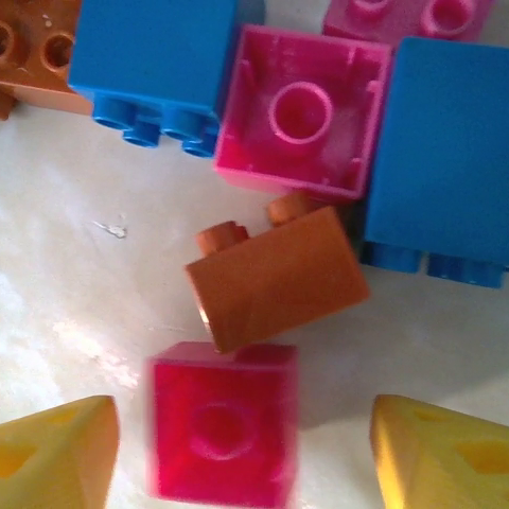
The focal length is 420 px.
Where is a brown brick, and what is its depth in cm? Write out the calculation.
Pixel: (275, 278)
Endpoints: (195, 300), (348, 238)
Apparent size = √((348 − 195)² + (300 − 238)²) = 165 px
Real size ≈ 3.2 cm
Depth = focal length × real size / apparent size = 420 × 3.2 / 165 = 8.1 cm
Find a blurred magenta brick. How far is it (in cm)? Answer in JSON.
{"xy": [222, 435], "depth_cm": 9.5}
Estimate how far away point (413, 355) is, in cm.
10.7
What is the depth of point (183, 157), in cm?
11.4
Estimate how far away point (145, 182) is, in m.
0.115
